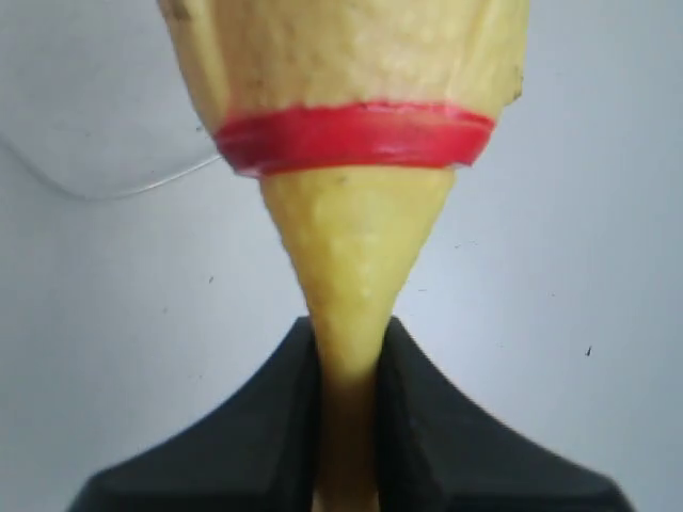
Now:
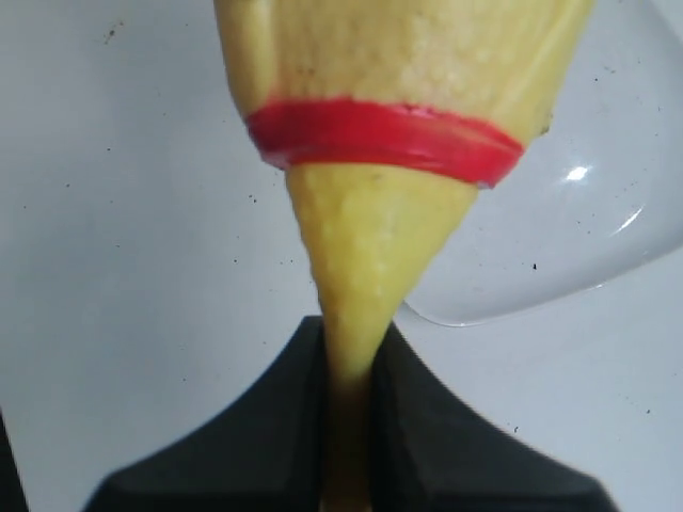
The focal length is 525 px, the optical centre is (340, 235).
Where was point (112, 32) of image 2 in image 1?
out of view
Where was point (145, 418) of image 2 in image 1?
out of view
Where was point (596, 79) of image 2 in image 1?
out of view
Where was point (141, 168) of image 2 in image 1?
out of view
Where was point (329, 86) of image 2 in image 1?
moved
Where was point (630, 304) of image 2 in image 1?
hidden
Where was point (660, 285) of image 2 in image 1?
hidden
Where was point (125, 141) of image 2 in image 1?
out of view
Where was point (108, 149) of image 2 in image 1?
out of view
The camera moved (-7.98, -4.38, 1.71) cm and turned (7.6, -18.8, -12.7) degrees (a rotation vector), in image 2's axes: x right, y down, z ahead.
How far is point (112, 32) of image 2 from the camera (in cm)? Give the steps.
Match in image 1: out of view, so can't triangulate
Depth by eye ≈ 37.5 cm
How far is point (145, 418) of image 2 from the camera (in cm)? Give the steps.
Match in image 1: out of view, so can't triangulate
Depth by eye ≈ 29.7 cm
